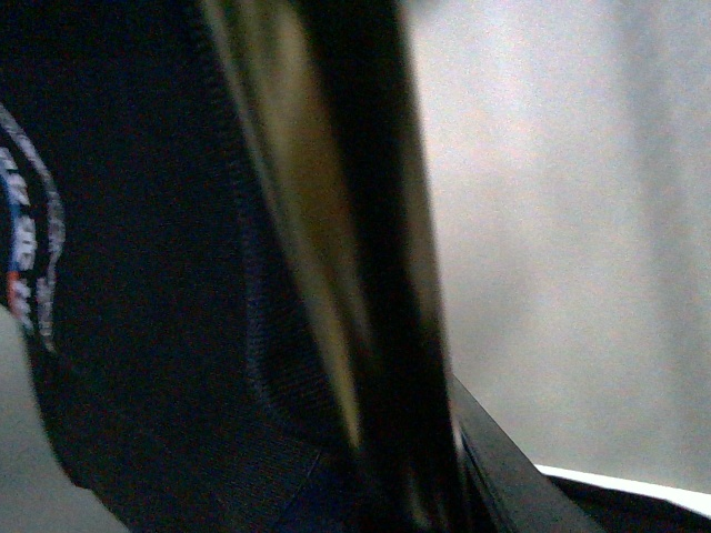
Input: Locate a blurred brassy rod and estimate the distance from the camera (centimetres).
Output: (322, 278), 11.1 cm
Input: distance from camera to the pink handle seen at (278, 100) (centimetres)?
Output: not visible
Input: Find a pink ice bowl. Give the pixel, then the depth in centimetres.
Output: not in view
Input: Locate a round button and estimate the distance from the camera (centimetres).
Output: not in this picture
Input: Is pixel (342, 289) nearer than 20 cm to the camera or not? Yes or no?
Output: yes
